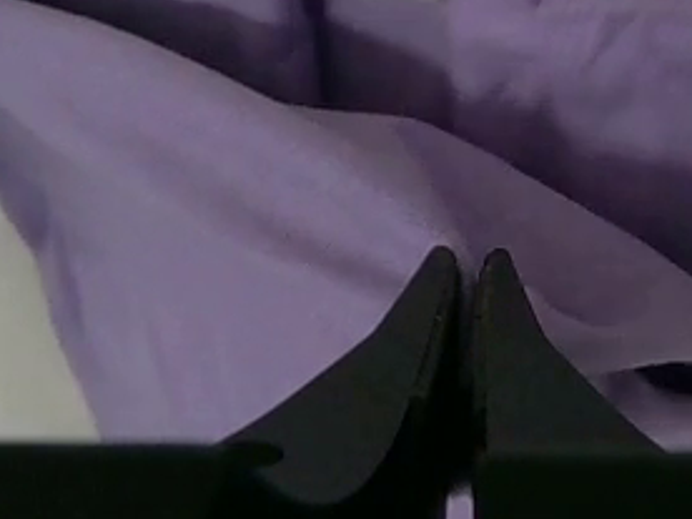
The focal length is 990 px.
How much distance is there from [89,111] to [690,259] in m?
0.137

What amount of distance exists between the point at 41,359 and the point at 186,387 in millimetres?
214

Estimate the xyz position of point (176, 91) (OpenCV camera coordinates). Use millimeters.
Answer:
(-35, -36, 214)

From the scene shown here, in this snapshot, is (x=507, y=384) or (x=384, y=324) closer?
(x=507, y=384)

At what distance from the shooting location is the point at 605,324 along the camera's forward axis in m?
0.180

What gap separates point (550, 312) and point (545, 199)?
0.026 metres

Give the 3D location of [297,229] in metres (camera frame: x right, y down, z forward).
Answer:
(-0.010, -0.007, 0.211)

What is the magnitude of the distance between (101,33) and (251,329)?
8.1 centimetres

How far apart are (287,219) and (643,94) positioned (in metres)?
0.078

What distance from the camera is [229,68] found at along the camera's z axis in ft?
0.791

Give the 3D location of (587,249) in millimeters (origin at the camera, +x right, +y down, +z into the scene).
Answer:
(47, -2, 189)

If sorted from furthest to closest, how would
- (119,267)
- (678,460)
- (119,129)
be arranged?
(119,267), (119,129), (678,460)

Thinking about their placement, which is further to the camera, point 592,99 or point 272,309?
point 272,309

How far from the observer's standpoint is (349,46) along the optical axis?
23.0 cm

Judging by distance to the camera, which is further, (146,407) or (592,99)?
(146,407)

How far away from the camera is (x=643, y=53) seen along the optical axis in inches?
6.95

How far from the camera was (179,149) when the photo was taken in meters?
0.220

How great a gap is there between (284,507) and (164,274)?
233mm

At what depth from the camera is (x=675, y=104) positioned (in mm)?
178

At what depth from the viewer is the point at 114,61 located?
0.221m

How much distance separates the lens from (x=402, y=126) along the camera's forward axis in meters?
0.206

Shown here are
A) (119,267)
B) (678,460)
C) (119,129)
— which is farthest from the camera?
(119,267)

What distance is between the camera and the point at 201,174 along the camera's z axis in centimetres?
22.1
